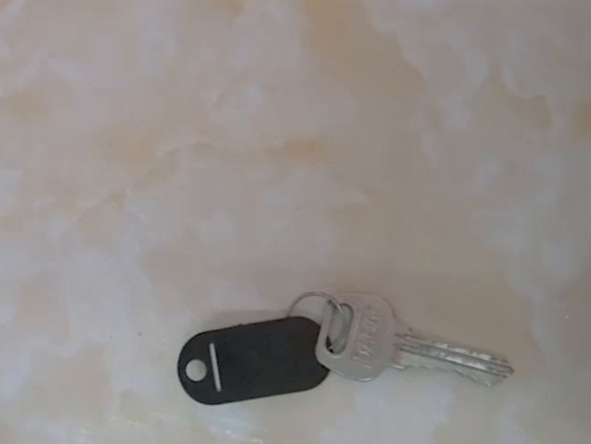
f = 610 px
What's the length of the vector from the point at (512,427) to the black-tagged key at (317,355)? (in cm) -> About 5.6 cm.
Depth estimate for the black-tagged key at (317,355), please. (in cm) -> About 19.5 cm.
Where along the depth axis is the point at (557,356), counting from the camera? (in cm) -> About 19.9 cm.
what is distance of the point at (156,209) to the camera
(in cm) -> About 20.8 cm.
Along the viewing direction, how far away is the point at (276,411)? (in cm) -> About 19.3 cm.
